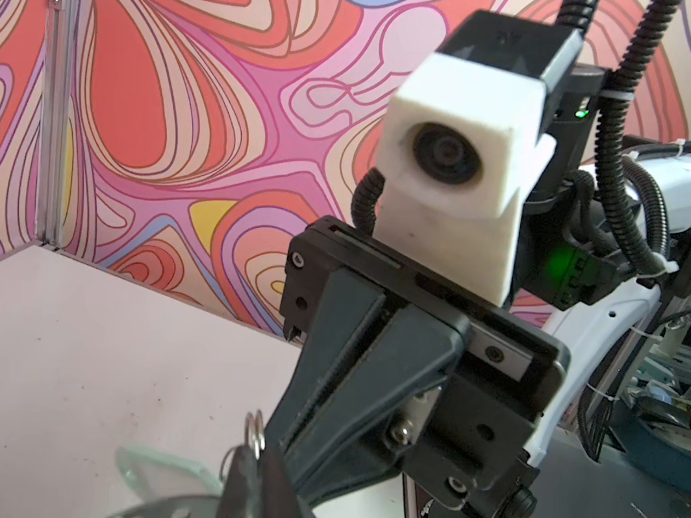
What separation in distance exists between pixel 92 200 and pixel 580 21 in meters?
0.855

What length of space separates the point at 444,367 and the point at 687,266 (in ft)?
1.281

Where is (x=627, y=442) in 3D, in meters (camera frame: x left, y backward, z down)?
(-0.427, -0.815, 0.265)

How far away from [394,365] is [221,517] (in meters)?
0.077

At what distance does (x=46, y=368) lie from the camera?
519 millimetres

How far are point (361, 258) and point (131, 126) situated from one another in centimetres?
71.3

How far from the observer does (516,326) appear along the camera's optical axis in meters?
0.163

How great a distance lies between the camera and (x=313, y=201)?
74.2 cm

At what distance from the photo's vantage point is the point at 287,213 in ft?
2.469

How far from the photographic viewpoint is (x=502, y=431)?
0.550 ft

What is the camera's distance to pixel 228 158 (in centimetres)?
72.7

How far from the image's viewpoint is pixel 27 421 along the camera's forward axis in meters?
0.449

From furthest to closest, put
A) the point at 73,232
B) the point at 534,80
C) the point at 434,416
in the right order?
the point at 73,232 → the point at 434,416 → the point at 534,80

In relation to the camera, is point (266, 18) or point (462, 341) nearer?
point (462, 341)

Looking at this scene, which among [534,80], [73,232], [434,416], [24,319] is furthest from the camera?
[73,232]

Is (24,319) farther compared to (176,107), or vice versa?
(176,107)

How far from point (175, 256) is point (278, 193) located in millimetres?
243

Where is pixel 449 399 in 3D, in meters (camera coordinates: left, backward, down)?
(-0.035, -0.175, 0.047)

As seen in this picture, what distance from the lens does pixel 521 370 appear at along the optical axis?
0.161m

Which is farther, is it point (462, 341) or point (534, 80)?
point (462, 341)

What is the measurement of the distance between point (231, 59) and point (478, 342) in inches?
25.44

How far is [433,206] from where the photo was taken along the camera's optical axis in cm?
13.6

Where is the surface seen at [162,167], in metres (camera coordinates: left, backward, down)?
(0.336, -0.743, -0.157)
